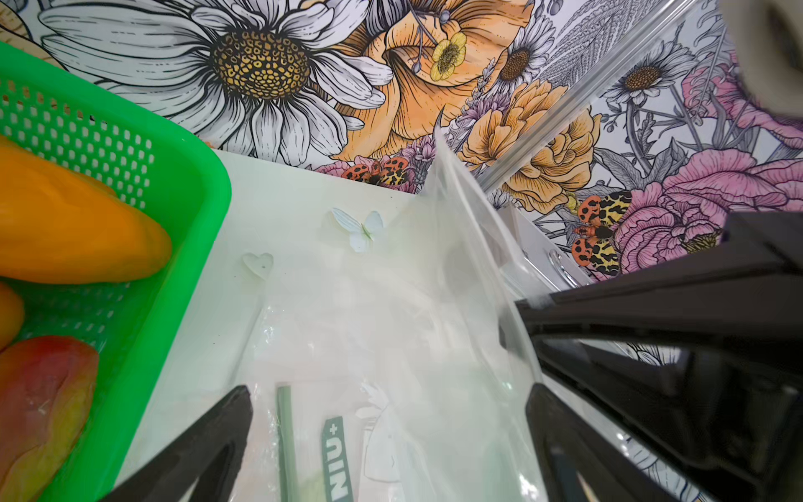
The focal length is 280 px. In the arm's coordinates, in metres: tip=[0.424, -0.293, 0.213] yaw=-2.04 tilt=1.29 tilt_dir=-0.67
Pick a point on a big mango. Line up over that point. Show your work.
Big mango: pixel (73, 236)
Where the gripper would land: (237, 473)
Offset right in the picture ≈ -0.144 m
Offset up in the picture ≈ 0.086 m
Picture right, in the arm's axes = (cos(yaw), sin(yaw)) = (cos(-2.04), sin(-2.04)) = (-0.452, -0.892)
Picture up, in the arm's axes = (-sin(yaw), cos(yaw)) = (0.892, -0.452)
Move = offset right × picture right + offset up × picture up = -0.144 × (-0.452, -0.892) + 0.086 × (0.892, -0.452) = (0.142, 0.090) m
Goal = tip + move = (0.424, -0.293) + (0.142, 0.090) = (0.566, -0.203) m
Length of the move = √(0.142² + 0.090²) = 0.168 m
Lined up before the move (within 0.02 m)? 0.168 ≥ 0.02, so no
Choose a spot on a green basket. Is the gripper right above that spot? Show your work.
Green basket: pixel (79, 126)
Where the gripper would land: (237, 473)
Offset right in the picture ≈ -0.202 m
Offset up in the picture ≈ 0.184 m
Picture right, in the arm's axes = (cos(yaw), sin(yaw)) = (cos(-2.04), sin(-2.04)) = (-0.452, -0.892)
Picture up, in the arm's axes = (-sin(yaw), cos(yaw)) = (0.892, -0.452)
Move = offset right × picture right + offset up × picture up = -0.202 × (-0.452, -0.892) + 0.184 × (0.892, -0.452) = (0.255, 0.097) m
Goal = tip + move = (0.424, -0.293) + (0.255, 0.097) = (0.679, -0.196) m
Length of the move = √(0.255² + 0.097²) = 0.273 m
Lined up (within 0.02 m)? 0.273 ≥ 0.02, so no
